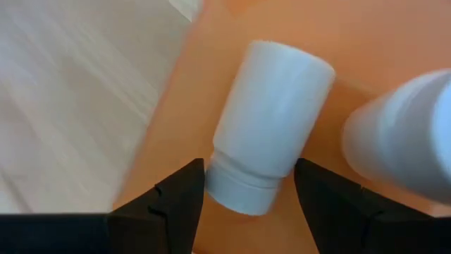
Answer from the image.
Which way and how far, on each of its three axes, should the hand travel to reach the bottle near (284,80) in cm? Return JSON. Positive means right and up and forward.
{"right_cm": 1.1, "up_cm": 4.2, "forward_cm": -0.8}

